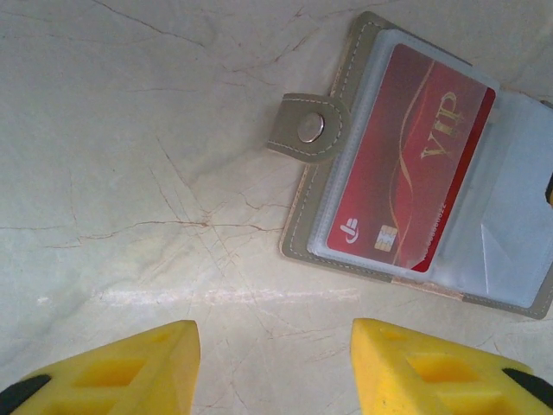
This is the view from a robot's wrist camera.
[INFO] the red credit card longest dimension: 0.09 m.
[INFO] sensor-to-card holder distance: 0.16 m.
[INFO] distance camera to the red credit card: 0.14 m.
